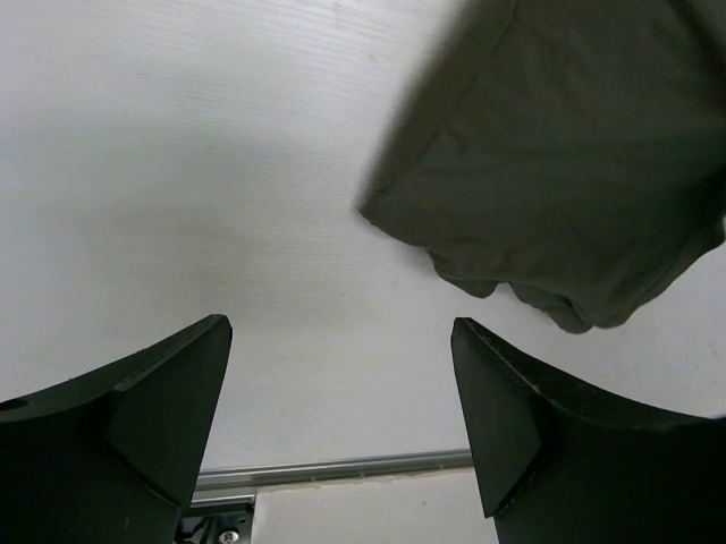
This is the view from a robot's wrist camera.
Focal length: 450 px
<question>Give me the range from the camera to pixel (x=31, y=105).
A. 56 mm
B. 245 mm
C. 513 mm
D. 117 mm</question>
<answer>B.</answer>
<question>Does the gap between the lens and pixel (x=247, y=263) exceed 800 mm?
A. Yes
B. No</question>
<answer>B.</answer>
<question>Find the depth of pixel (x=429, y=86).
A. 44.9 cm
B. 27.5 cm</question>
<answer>B.</answer>
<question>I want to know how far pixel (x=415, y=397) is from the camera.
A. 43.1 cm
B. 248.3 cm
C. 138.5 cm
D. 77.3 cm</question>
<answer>A.</answer>
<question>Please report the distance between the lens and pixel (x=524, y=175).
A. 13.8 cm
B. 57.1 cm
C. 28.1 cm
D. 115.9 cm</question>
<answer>C.</answer>
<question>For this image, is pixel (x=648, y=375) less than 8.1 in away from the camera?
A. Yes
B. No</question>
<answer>B.</answer>
